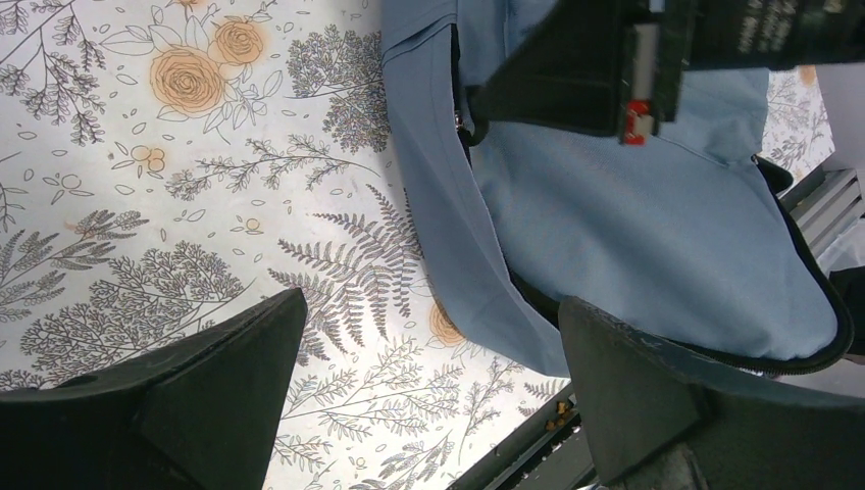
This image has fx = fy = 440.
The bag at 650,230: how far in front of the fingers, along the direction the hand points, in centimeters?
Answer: 9.7 centimeters
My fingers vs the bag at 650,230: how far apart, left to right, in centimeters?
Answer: Right 13.2 centimeters
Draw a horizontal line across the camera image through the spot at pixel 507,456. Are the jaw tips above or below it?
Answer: Above
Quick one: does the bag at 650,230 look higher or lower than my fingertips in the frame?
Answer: Higher
